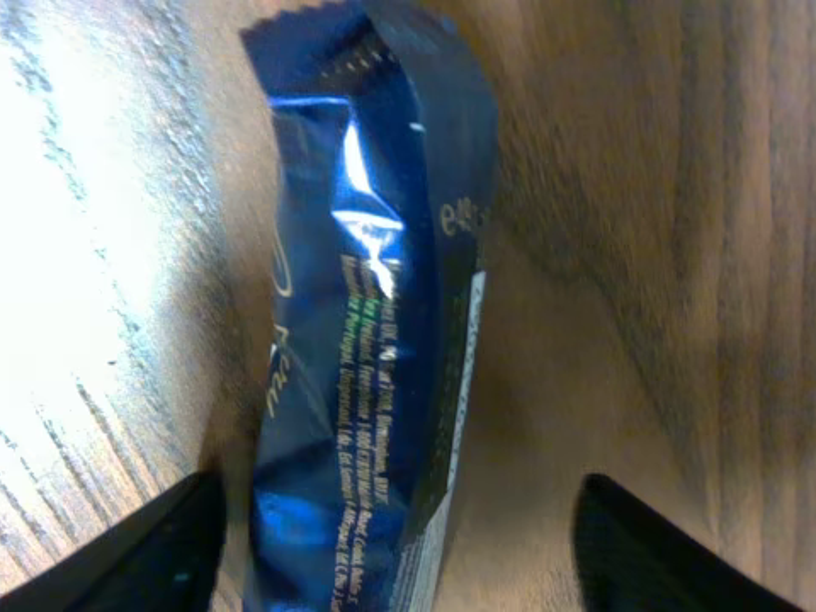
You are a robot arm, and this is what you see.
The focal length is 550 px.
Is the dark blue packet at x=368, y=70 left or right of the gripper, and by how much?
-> left 0.2 cm
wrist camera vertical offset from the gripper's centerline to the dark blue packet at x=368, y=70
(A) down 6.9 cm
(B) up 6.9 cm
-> B
